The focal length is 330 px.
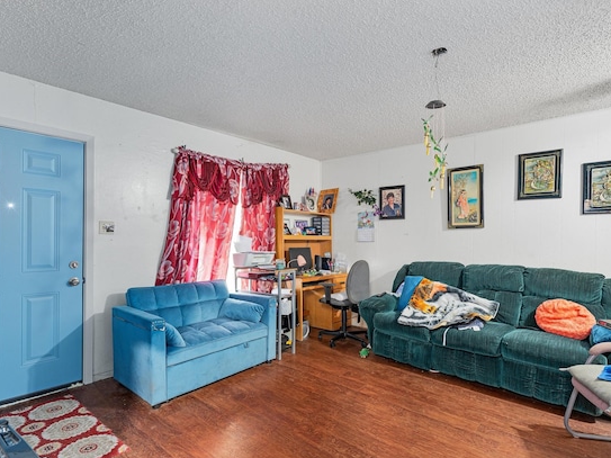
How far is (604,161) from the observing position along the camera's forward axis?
3.07 metres

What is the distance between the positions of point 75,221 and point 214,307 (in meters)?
1.51

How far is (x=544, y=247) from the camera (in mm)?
3403

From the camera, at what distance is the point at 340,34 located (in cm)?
204

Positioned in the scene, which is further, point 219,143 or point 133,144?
point 219,143

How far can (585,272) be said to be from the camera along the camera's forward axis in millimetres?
3045

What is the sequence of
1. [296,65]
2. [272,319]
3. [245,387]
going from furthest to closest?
[272,319]
[245,387]
[296,65]

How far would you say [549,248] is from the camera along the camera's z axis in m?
3.37

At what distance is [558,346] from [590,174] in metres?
1.82

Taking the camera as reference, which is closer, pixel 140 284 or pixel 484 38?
pixel 484 38

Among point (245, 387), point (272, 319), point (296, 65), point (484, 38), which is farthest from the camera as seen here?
point (272, 319)

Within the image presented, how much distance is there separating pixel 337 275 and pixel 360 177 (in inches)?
59.4

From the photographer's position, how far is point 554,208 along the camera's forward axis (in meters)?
3.35

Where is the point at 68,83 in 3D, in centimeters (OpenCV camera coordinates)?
(-196, -120, 284)

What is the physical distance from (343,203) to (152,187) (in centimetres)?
273

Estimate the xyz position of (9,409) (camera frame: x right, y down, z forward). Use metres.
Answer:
(-2.24, 1.37, 2.59)

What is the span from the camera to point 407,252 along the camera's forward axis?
4423mm

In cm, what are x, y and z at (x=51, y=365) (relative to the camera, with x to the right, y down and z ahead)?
(-213, 115, 286)

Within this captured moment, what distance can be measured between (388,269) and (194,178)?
281 cm

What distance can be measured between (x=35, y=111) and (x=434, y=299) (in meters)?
3.98

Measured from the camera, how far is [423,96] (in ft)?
9.52

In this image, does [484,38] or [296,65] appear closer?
[484,38]

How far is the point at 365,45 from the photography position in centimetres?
216
